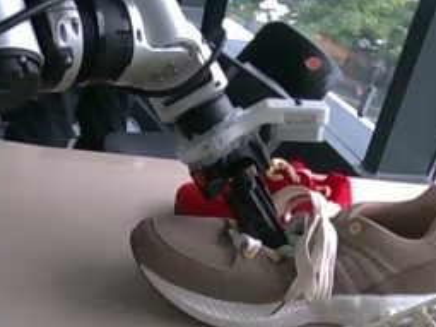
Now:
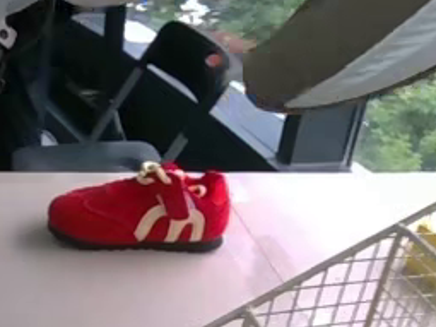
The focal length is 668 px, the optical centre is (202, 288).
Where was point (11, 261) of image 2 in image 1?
hidden
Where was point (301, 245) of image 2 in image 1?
hidden
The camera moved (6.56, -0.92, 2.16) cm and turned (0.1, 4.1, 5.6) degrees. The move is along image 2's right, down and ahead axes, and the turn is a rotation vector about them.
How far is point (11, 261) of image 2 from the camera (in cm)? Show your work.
In image 1: hidden, so can't triangulate
Estimated depth ≈ 56.4 cm
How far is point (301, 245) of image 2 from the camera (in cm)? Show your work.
In image 1: hidden, so can't triangulate
Estimated depth ≈ 64.2 cm
